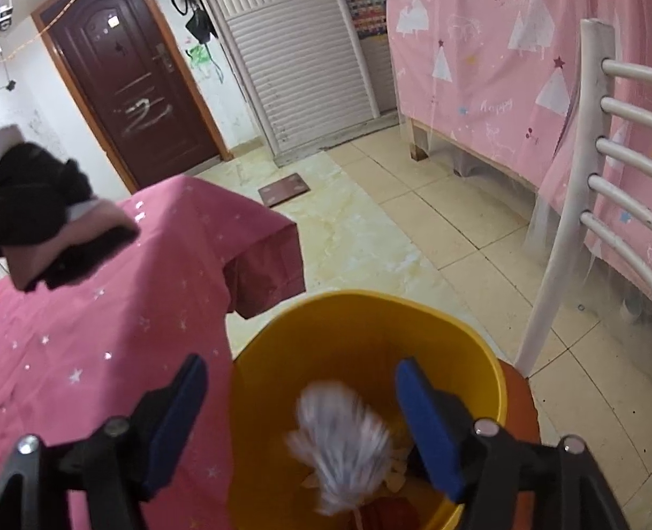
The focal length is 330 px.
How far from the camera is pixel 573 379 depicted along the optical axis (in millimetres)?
680

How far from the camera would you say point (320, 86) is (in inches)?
71.33

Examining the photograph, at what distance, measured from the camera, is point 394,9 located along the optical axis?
1.140 metres

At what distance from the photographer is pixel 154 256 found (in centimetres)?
21.8

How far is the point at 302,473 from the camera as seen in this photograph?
342mm

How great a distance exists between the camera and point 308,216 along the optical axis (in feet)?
5.088

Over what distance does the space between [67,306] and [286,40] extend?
1.911m

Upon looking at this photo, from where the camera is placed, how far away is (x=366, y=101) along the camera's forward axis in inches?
76.92

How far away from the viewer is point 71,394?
133 millimetres

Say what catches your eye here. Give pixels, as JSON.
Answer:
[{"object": "crumpled silver wrapper", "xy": [341, 445]}, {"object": "white chair", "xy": [596, 118]}]

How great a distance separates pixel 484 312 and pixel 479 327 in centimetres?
6.0

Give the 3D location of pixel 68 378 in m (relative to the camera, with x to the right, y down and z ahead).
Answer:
(-0.151, 0.066, 0.142)

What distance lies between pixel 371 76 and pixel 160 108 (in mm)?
1566

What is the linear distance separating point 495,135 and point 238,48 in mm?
1416

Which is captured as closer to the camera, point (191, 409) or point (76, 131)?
point (191, 409)

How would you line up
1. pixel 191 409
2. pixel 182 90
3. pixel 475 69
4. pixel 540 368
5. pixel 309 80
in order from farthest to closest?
pixel 182 90 → pixel 309 80 → pixel 475 69 → pixel 540 368 → pixel 191 409

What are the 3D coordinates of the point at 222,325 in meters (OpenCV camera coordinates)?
(-0.088, 0.051, 0.271)

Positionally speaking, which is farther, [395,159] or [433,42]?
[395,159]
